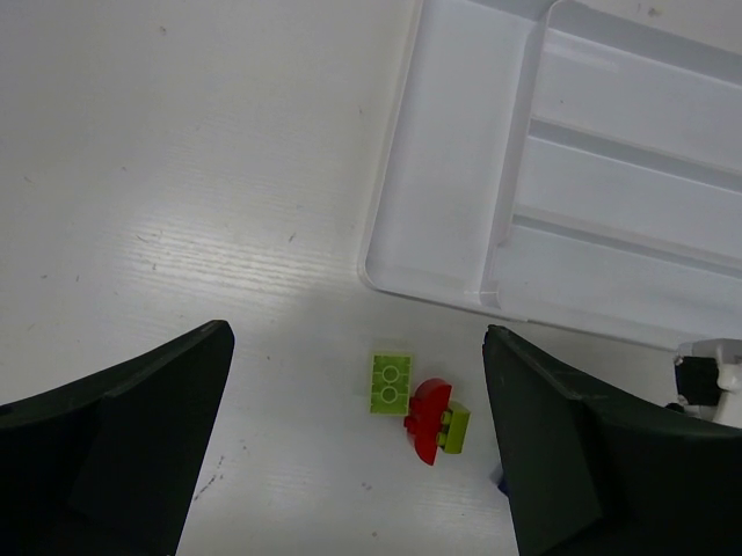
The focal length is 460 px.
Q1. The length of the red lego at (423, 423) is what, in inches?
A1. 2.3 inches

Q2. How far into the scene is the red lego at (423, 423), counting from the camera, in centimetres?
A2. 34.6 centimetres

